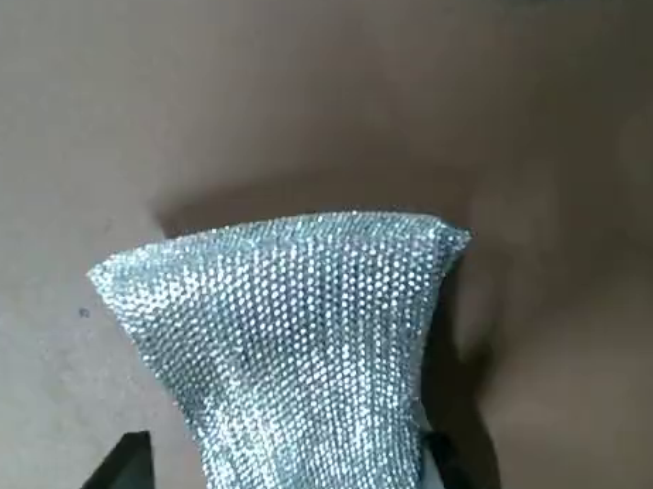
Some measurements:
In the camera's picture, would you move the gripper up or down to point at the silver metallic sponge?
up

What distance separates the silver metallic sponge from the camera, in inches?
5.1

